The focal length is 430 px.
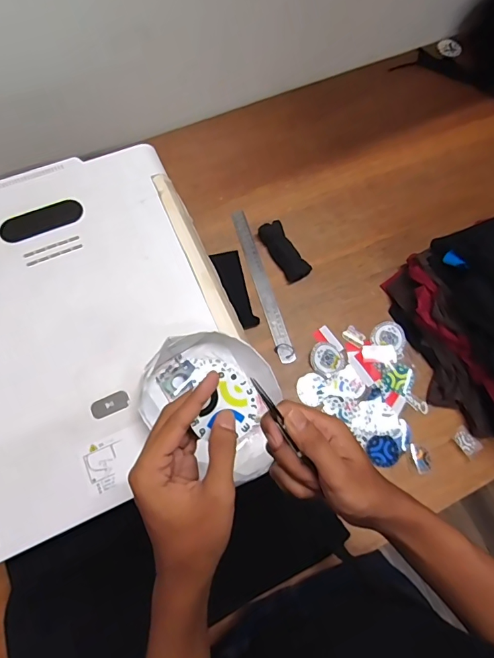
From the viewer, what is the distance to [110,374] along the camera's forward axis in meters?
0.589

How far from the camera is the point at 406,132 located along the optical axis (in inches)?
37.14

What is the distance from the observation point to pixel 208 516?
0.308m

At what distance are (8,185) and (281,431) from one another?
1.961ft

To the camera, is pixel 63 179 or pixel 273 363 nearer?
pixel 63 179

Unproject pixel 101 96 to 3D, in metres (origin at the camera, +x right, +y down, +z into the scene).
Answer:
(-0.345, -0.552, 1.022)

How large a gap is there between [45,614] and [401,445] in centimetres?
58.6

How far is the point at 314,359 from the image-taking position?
2.551ft

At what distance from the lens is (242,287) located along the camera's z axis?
0.821 meters

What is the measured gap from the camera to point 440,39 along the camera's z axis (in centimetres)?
104.2

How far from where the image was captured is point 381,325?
0.806m

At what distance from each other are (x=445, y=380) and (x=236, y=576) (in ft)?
1.575

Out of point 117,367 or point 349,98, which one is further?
point 349,98

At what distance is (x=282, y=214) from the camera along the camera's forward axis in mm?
877

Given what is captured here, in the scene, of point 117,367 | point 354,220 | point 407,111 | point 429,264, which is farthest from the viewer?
point 407,111

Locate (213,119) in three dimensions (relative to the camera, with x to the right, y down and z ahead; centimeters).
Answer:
(-8.1, -50.6, 104.2)

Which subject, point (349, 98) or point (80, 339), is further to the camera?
point (349, 98)

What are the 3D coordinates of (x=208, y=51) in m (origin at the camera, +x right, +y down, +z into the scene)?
(-0.082, -0.600, 0.931)

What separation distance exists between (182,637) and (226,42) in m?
1.030

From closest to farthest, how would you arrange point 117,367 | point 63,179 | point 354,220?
point 117,367 → point 63,179 → point 354,220

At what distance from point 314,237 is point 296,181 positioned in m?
0.140

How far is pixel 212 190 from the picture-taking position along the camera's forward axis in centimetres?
90.0

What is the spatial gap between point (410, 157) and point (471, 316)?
42.5cm
